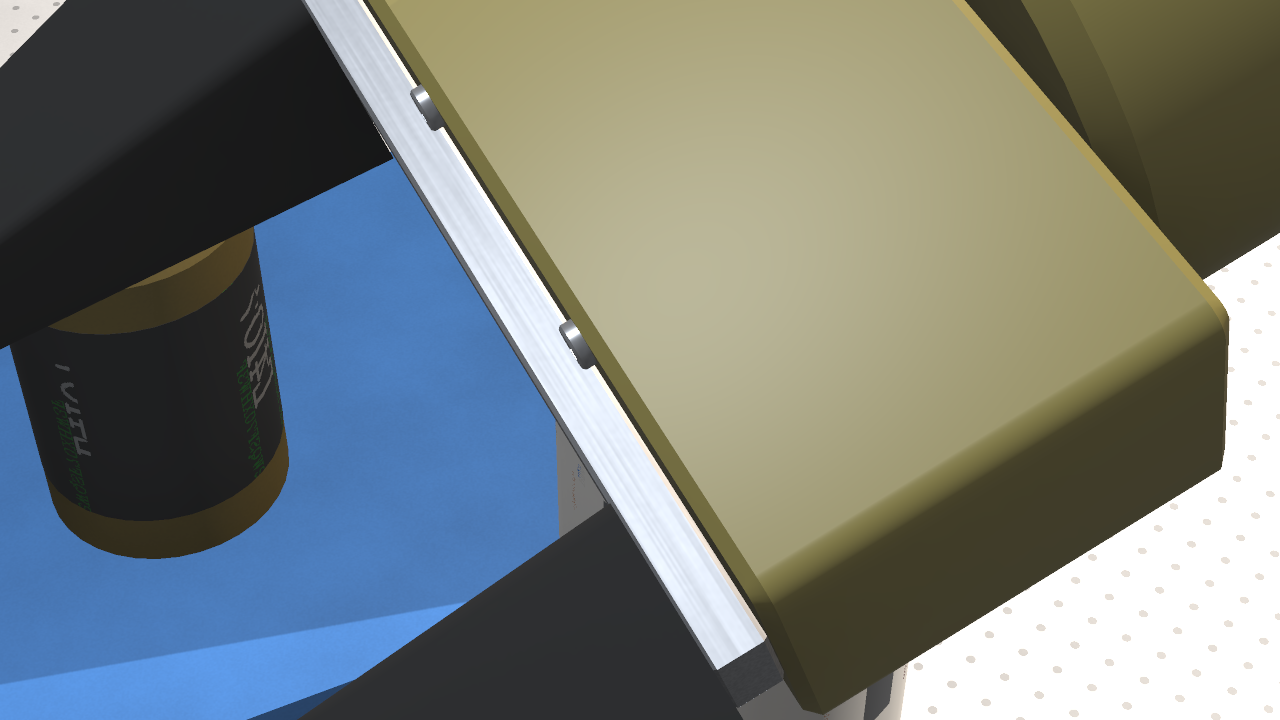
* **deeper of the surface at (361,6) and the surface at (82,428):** the surface at (82,428)
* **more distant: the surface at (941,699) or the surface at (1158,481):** the surface at (941,699)
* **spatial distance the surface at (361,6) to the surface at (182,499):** 13 in
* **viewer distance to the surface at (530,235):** 8 in
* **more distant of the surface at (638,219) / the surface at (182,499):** the surface at (182,499)
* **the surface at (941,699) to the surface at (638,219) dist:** 14 in
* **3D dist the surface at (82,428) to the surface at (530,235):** 14 in
